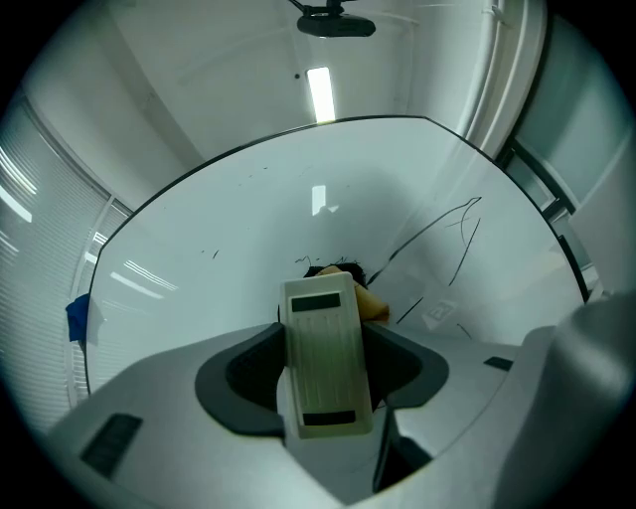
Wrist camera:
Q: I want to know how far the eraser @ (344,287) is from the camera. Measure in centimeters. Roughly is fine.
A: Approx. 9 cm
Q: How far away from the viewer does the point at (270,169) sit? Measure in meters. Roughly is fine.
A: Approx. 0.23 m
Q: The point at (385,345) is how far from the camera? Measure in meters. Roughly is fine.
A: Approx. 0.07 m
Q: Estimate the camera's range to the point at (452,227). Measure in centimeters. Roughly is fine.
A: Approx. 15 cm
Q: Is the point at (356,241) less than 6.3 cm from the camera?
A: No
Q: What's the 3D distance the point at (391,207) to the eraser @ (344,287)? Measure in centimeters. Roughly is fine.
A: Approx. 13 cm
